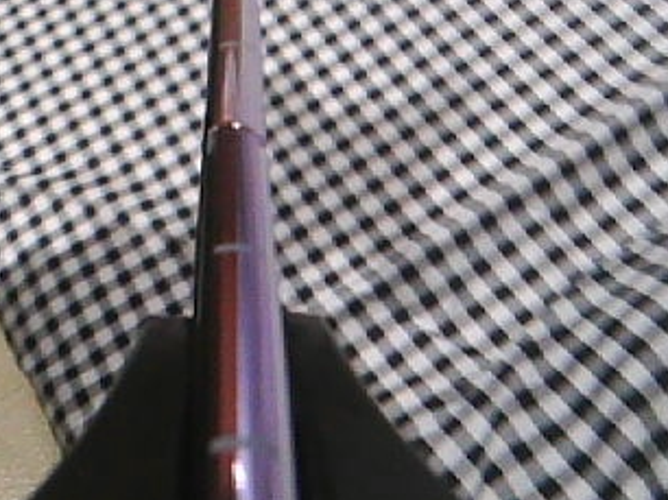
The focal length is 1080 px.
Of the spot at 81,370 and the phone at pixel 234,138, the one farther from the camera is the spot at 81,370.
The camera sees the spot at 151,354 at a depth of 0.103 m.
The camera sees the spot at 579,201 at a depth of 0.693 m.
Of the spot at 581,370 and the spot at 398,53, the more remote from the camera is the spot at 398,53.
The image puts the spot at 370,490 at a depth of 0.085 m.
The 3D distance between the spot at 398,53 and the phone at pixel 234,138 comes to 0.633 m.
